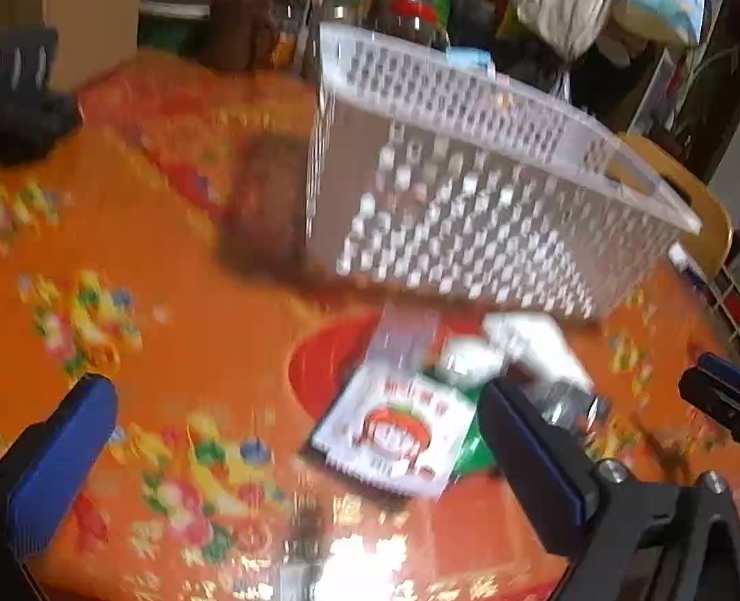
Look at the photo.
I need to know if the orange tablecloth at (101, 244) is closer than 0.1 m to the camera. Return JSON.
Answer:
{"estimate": false}
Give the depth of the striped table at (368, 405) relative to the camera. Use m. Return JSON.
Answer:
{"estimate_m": null}
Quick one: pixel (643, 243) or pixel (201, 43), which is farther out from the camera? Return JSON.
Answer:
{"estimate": "pixel (201, 43)"}
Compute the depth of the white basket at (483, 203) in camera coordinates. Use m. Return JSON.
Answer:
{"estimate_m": 0.221}
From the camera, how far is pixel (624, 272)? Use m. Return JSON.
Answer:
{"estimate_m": 0.279}
